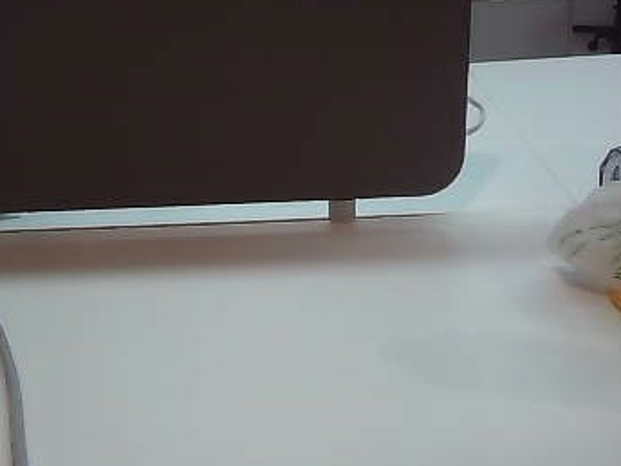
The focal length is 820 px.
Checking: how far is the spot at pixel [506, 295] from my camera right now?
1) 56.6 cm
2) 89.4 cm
1
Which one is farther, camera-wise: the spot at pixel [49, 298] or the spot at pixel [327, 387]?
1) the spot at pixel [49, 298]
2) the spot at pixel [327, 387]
1
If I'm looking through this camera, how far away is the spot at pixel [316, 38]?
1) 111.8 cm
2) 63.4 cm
2
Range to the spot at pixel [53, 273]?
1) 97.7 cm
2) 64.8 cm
2
